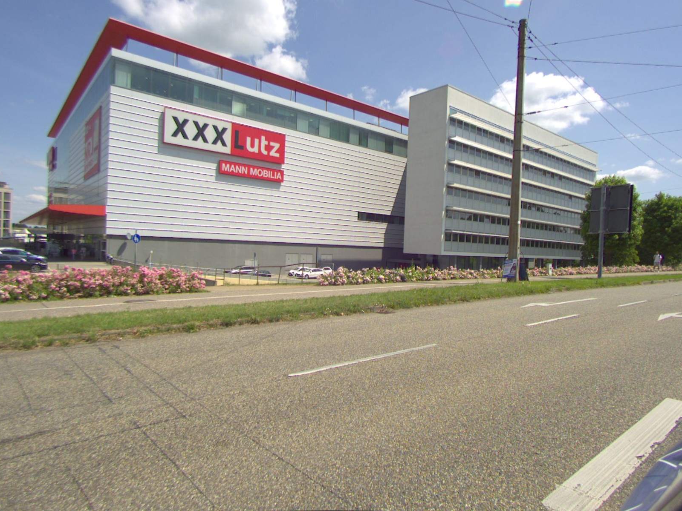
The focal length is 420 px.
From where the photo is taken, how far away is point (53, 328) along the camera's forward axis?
268 inches

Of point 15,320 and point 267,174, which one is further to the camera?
point 267,174

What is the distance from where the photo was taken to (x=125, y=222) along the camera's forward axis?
50.8m

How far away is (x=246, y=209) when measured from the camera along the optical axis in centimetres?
6108

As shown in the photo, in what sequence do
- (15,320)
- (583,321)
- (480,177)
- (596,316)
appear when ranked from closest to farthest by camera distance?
(15,320)
(583,321)
(596,316)
(480,177)

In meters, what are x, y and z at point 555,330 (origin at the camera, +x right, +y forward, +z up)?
(4.21, 8.44, -1.41)

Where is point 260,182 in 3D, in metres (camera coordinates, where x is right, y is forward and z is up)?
(-11.96, 62.31, 10.42)

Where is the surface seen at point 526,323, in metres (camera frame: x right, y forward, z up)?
(3.99, 9.22, -1.42)

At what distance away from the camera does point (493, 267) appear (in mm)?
26154

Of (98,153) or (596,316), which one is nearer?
(596,316)

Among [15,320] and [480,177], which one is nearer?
[15,320]

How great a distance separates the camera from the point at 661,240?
4413 centimetres

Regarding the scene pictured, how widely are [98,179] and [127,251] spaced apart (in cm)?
1025

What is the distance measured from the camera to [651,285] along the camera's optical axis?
2201cm

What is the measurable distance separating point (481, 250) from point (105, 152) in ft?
184

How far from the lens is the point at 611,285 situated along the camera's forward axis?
69.0 feet

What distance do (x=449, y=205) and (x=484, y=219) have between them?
35.9ft

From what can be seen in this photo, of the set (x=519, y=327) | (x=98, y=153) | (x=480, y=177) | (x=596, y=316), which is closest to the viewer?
(x=519, y=327)

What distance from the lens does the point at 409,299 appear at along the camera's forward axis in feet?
39.0

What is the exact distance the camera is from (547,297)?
14787 mm

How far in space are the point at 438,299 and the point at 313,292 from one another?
389 centimetres

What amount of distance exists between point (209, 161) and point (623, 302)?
174 feet

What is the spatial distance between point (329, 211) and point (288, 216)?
8229 millimetres
